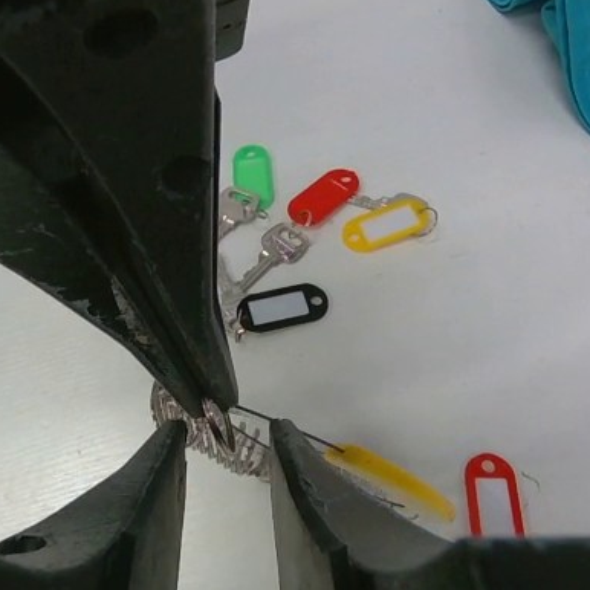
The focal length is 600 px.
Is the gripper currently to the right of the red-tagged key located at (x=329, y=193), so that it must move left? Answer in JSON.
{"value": false}
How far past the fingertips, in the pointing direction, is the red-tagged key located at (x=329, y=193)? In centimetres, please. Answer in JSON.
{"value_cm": 20}
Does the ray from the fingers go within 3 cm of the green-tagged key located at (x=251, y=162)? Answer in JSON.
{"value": false}
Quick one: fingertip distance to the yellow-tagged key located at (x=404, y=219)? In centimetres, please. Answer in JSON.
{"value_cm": 22}
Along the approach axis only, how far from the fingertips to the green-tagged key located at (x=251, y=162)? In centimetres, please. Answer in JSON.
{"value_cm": 23}
